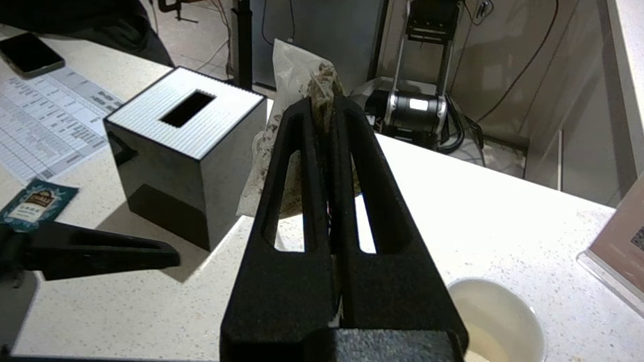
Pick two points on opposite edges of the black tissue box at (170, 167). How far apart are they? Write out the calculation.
True size ≈ 19.8 cm
Endpoints: (152, 222), (202, 73)
Apparent size = √((202 − 152)² + (222 − 73)²) = 157 px
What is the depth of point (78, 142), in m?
0.689
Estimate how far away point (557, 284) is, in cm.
50.1
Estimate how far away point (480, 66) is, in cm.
162.5
